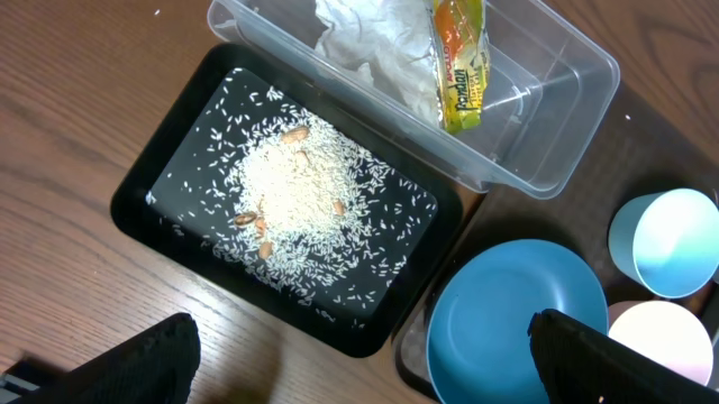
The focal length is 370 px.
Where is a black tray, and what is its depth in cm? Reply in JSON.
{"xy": [151, 226], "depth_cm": 33.8}
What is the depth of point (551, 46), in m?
0.321
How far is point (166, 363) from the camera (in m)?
0.080
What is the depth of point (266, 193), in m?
0.353
